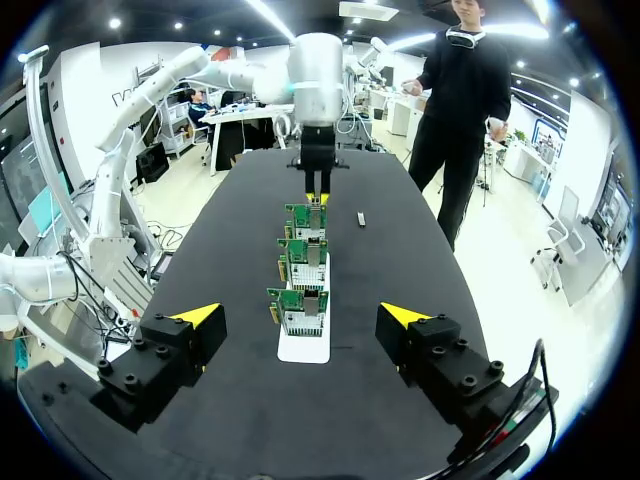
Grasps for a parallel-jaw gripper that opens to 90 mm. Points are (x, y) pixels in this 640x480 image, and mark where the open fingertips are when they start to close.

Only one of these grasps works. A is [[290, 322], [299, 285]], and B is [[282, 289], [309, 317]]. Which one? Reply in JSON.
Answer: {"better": "A", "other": "slips"}

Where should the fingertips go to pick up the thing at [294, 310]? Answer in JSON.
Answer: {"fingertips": [[262, 294], [336, 312]]}

